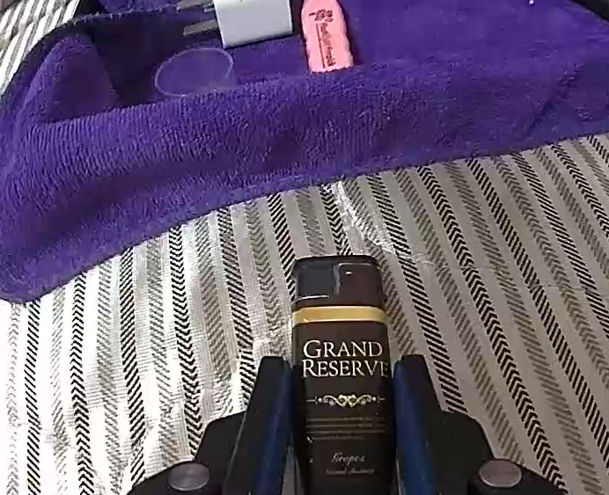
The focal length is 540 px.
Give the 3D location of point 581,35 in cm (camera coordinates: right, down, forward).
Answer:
(11.6, -9.0, 19.5)

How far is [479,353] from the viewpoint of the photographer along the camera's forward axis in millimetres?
129

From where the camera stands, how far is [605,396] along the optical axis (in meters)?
0.116

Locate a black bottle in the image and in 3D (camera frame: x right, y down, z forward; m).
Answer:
(346,416), at (0.009, 0.037, 0.113)

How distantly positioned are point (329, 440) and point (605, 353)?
0.075 meters

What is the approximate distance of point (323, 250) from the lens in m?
0.151

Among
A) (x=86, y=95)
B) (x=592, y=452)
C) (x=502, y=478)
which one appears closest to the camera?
(x=502, y=478)

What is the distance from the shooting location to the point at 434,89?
5.44 inches

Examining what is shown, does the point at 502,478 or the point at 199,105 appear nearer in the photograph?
the point at 502,478

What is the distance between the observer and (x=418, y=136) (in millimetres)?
152

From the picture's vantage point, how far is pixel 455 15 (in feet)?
0.673

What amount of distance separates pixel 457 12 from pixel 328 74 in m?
0.105

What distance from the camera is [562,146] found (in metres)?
0.164

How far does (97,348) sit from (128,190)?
0.045 m

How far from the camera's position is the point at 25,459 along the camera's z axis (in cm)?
12.2

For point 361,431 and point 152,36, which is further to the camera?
point 152,36

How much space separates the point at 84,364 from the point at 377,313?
8.0 cm

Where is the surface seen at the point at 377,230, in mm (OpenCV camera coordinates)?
(21, -5, 153)
